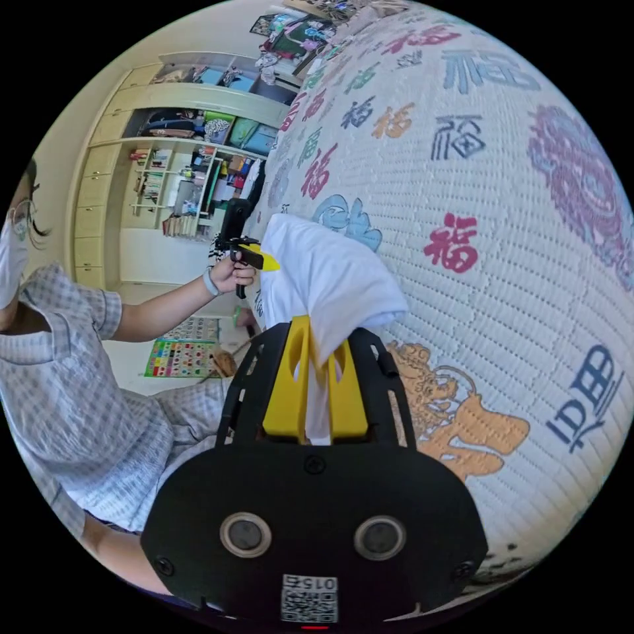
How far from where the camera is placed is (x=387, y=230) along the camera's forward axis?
17.5cm

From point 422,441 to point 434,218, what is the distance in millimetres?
203

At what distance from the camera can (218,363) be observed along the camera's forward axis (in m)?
1.24

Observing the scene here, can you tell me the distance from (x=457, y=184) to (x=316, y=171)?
11.46 inches

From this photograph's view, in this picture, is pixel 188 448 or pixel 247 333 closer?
pixel 188 448

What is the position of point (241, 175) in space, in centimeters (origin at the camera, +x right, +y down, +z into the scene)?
(-104.3, -198.6, 190.0)

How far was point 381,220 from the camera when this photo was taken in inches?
7.13

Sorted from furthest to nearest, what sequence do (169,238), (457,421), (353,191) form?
(169,238) > (353,191) > (457,421)

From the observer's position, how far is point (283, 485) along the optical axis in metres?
0.04

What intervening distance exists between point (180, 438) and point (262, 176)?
3.288ft

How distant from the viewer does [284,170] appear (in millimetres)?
457

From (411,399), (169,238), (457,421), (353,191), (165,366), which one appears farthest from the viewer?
(169,238)

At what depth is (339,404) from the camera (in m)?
0.07

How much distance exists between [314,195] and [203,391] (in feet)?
1.82

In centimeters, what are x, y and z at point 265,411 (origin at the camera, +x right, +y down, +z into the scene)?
(-2.0, 3.3, 6.4)

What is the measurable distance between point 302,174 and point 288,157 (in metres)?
0.20

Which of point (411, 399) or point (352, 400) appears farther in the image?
point (411, 399)

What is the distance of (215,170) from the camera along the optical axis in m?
1.71

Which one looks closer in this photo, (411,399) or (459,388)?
(459,388)

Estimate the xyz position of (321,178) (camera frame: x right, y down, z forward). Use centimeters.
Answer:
(0.5, -26.1, 27.6)

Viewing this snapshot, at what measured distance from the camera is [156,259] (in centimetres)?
215.0

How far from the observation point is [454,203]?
113 millimetres

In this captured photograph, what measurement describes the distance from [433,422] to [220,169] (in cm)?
303.5
